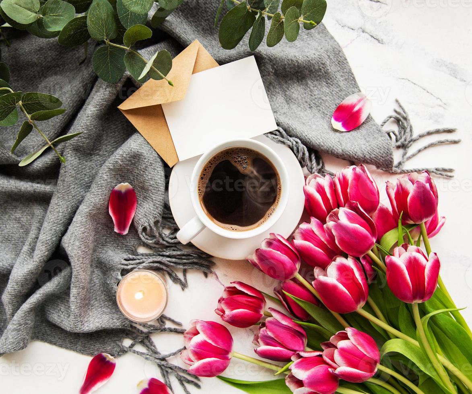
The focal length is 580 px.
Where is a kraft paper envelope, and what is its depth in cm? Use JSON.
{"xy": [162, 94], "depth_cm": 62.2}
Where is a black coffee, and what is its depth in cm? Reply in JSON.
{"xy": [239, 189], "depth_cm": 62.9}
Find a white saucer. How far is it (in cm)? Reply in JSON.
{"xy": [229, 244], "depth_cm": 62.1}
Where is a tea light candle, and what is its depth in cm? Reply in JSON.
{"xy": [142, 296], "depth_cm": 62.6}
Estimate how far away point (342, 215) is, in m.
0.553
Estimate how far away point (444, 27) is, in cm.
66.1
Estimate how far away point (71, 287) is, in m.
0.627
